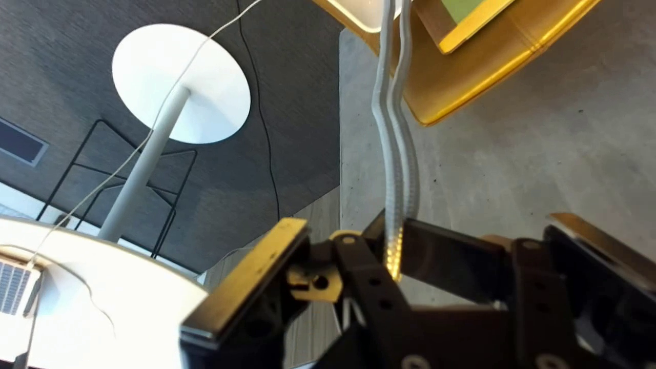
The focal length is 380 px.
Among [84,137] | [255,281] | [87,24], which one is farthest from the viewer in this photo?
[84,137]

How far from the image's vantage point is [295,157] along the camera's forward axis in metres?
1.826

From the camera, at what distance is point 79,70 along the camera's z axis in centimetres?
157.0

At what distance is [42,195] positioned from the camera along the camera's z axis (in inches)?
84.01

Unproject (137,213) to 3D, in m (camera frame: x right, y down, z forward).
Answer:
(-1.111, 0.169, 2.204)

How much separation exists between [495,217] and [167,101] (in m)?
1.470

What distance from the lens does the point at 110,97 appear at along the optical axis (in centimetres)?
165.9

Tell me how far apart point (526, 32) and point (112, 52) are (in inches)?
61.19

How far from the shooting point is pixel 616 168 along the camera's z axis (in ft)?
1.525

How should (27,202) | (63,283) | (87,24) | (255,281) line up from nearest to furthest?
(255,281) → (63,283) → (87,24) → (27,202)

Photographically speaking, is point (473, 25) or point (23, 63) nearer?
point (473, 25)

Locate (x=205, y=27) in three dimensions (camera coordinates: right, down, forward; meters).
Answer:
(-0.455, -0.587, 1.409)

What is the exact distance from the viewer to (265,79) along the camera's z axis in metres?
1.535

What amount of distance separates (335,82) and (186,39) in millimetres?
592

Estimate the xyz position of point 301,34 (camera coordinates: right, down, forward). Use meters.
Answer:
(-0.098, -0.558, 1.397)

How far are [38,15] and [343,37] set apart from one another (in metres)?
1.148

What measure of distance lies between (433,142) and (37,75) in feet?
5.635

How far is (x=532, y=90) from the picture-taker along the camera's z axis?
2.035ft

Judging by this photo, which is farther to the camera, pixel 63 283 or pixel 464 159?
pixel 63 283

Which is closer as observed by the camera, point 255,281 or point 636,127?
point 255,281

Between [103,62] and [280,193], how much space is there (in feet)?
3.230

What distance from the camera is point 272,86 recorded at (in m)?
1.557

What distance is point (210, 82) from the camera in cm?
155.3
